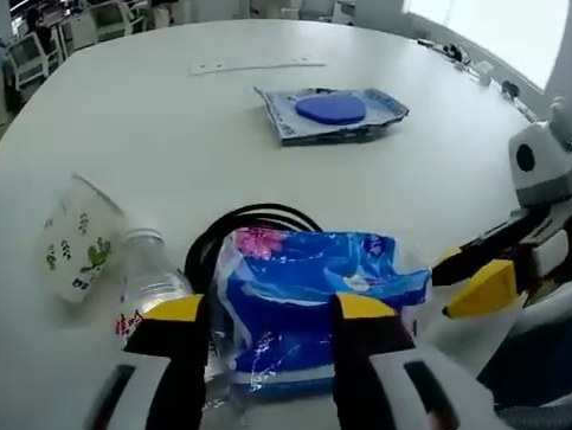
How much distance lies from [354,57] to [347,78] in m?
0.196

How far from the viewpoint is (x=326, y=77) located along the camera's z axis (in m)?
0.429

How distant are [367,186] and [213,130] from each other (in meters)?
0.193

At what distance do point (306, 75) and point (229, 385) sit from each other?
484 millimetres

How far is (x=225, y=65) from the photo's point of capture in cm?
42.1

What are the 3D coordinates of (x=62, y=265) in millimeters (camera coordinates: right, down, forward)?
(-144, 39, 112)

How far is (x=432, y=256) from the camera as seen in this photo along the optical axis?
0.696ft

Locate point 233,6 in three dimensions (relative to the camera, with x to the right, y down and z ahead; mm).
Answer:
(-309, -1297, 1138)

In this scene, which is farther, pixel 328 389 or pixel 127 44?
pixel 127 44

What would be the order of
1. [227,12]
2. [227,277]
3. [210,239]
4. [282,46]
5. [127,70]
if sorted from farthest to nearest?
1. [227,12]
2. [282,46]
3. [127,70]
4. [210,239]
5. [227,277]

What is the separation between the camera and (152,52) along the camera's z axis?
1.550 feet

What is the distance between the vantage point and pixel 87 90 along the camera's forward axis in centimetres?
33.9

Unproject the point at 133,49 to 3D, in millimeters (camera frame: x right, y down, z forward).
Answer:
(-438, -466, 499)

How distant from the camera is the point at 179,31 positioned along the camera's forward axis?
0.622 metres

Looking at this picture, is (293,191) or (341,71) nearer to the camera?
(293,191)

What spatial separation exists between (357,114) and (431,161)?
127 millimetres

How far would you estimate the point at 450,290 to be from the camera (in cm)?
19.1

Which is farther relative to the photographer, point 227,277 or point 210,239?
point 210,239

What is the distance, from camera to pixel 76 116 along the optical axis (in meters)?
0.283

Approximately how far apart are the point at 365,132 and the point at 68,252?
1.106 feet

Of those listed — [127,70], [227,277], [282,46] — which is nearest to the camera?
[227,277]

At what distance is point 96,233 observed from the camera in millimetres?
133
